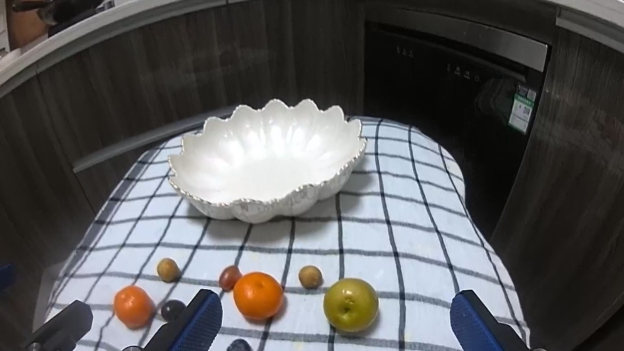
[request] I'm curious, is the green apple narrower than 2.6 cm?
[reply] No
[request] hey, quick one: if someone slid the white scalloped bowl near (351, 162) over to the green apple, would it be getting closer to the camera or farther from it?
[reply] closer
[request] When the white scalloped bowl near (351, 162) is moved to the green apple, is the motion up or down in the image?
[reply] down
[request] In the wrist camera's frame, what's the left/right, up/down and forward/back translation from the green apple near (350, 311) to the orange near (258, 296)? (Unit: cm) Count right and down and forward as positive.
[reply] -8.1, -0.6, +1.5
